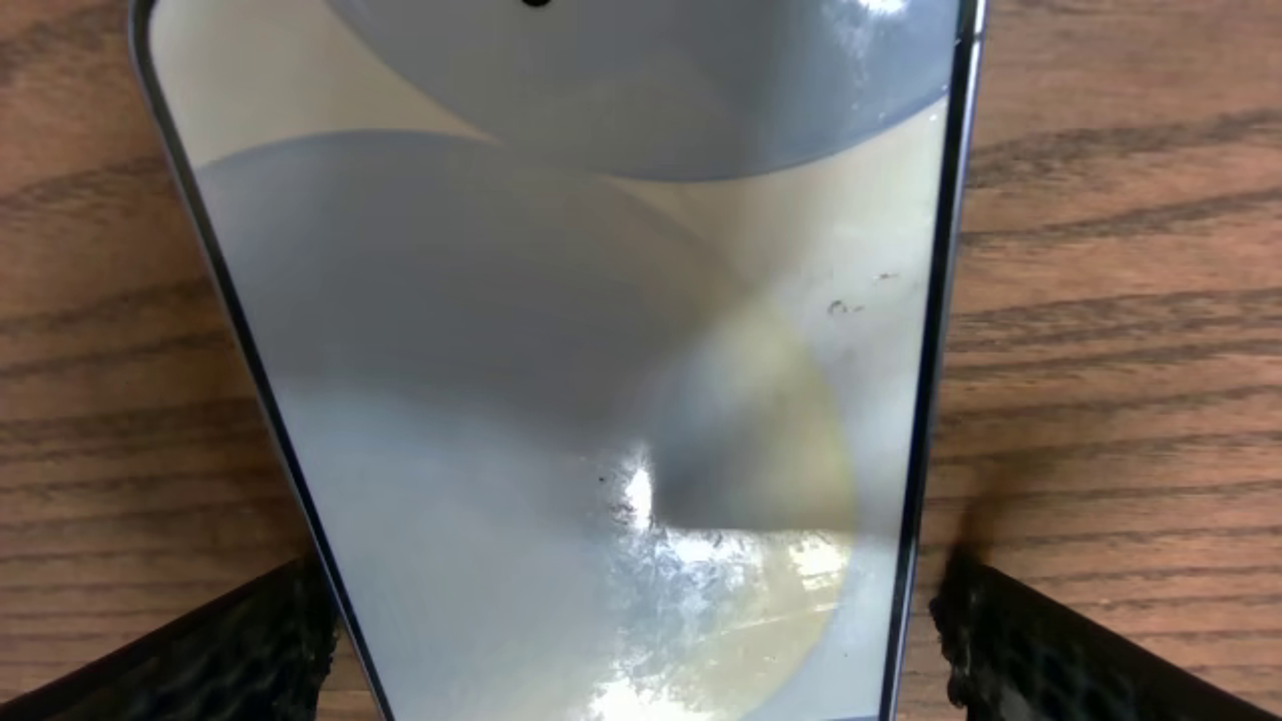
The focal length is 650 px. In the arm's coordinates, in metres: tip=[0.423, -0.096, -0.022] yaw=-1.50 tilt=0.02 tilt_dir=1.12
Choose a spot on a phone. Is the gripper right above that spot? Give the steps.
Phone: pixel (575, 213)
Going straight down, the gripper lands at: (636, 592)
Gap right in the picture ≈ -0.006 m
Gap up in the picture ≈ 0.057 m
Picture right, in the arm's axes = (cos(yaw), sin(yaw)) = (cos(-1.50), sin(-1.50)) = (0.071, -0.997)
Picture up, in the arm's axes = (-sin(yaw), cos(yaw)) = (0.997, 0.071)
Move = gap right × picture right + gap up × picture up = -0.006 × (0.071, -0.997) + 0.057 × (0.997, 0.071) = (0.056, 0.010) m
Goal = tip + move = (0.423, -0.096) + (0.056, 0.010) = (0.479, -0.086) m
Distance to move = √(0.056² + 0.010²) = 0.057 m
Lined up (within 0.02 m)? 0.057 ≥ 0.02, so no
